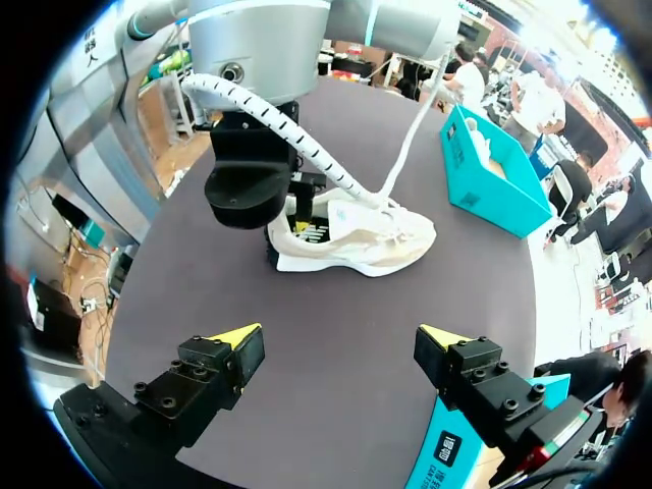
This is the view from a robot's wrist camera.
Q1. Where along the depth axis is the white shoe @ 357,239, counting from the camera, in cm? Format: JSON
A1. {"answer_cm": 29.1}

Q2. Where along the depth axis is the surface at 250,337, counting from the camera, in cm? Format: JSON
A2. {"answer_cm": 9.1}

Q3. Where along the depth axis is the surface at 490,112, counting from the camera, in cm? Format: JSON
A3. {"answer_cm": 290.8}

Q4. Where along the depth axis is the surface at 182,195, counting from the camera, in cm? Format: JSON
A4. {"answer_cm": 37.5}

Q5. Where along the depth axis is the surface at 383,350, counting from the camera, in cm? Format: JSON
A5. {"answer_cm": 31.3}

Q6. Where along the depth axis is the surface at 302,183, counting from the camera, in cm? Format: JSON
A6. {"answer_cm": 21.6}

Q7. As seen in the photo, which lies farther from the camera: the surface at 415,329 or the surface at 523,288? Format: JSON
A7. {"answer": "surface at 523,288"}

